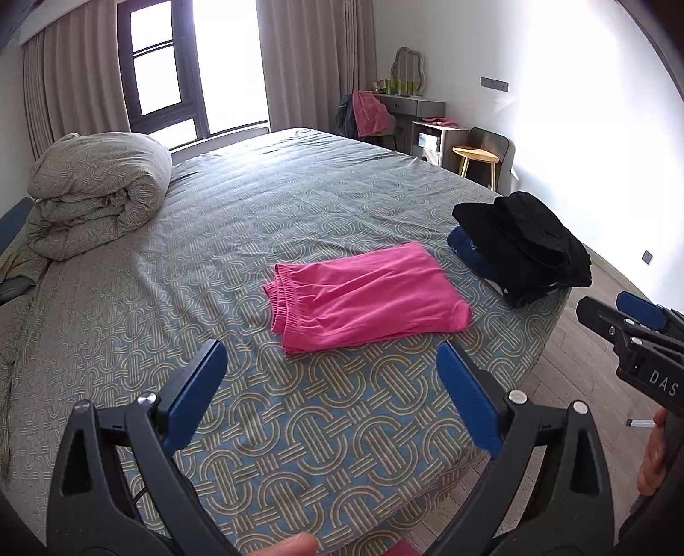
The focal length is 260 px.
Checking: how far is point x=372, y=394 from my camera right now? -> Around 29.6 centimetres.
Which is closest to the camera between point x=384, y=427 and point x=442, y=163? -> Going with point x=384, y=427.
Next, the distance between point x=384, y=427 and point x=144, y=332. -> That's roughly 42.6 centimetres.
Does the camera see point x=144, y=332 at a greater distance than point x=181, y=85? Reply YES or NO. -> NO.
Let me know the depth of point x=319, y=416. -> About 27.9 centimetres.
